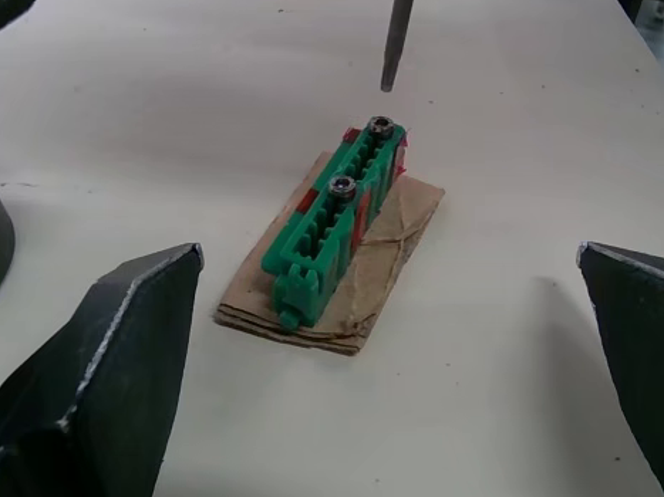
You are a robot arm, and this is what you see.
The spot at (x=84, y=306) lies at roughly 7.4 centimeters from the camera.
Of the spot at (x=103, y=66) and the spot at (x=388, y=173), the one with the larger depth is the spot at (x=103, y=66).
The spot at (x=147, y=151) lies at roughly 13.2 centimeters from the camera.
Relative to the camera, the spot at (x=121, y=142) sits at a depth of 13.3 centimeters.
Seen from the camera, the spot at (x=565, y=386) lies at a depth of 9.5 centimeters.
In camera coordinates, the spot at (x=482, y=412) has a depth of 9.2 centimeters.
